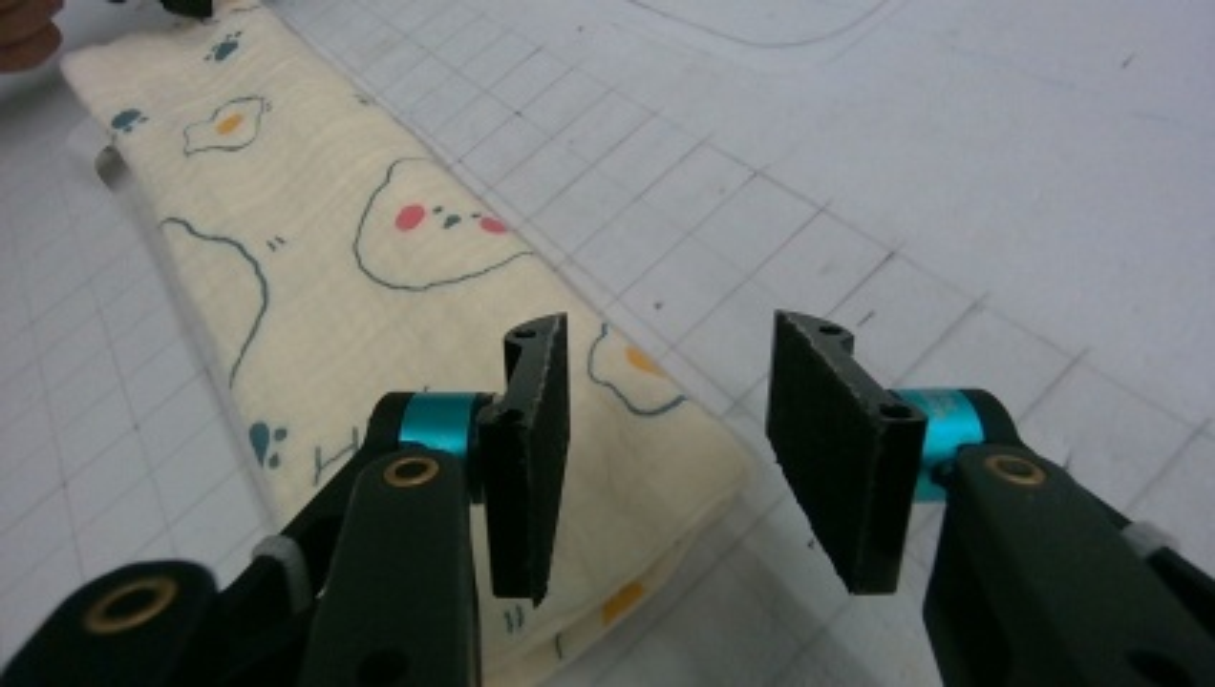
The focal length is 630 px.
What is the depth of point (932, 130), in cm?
14.4
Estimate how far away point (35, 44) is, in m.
0.283
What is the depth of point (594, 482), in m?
0.099
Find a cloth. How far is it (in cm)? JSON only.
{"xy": [356, 279], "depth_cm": 15.3}
